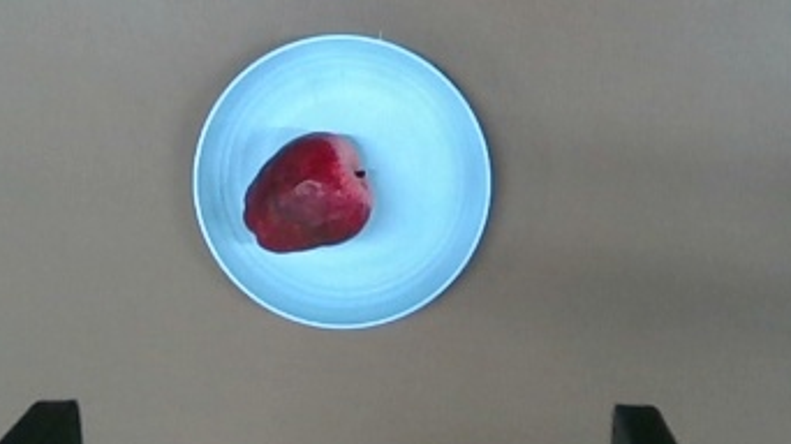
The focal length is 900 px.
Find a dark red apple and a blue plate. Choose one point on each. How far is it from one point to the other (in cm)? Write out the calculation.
Dark red apple: pixel (311, 200), depth ~ 55.8 cm
Blue plate: pixel (357, 86), depth ~ 60.9 cm
Offset in the image plane ~ 7.7 cm
Depth offset = 60.9 - 55.8 = 5.1 cm
Distance = sqrt(offset in the image plane**2 + depth offset**2) = sqrt(7.7**2 + 5.1**2) = 9.2 cm
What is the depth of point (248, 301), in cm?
63.3
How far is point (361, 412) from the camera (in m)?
0.640
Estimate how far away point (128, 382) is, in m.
0.638
